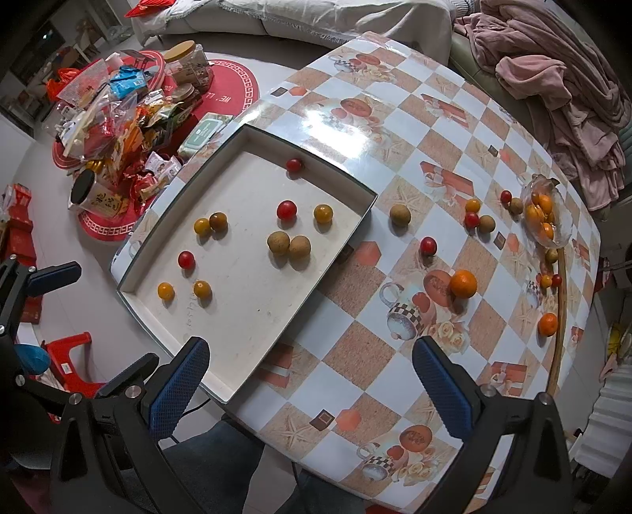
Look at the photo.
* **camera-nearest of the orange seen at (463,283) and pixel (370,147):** the orange seen at (463,283)
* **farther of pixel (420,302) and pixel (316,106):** pixel (316,106)
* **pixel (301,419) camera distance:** 10.0in
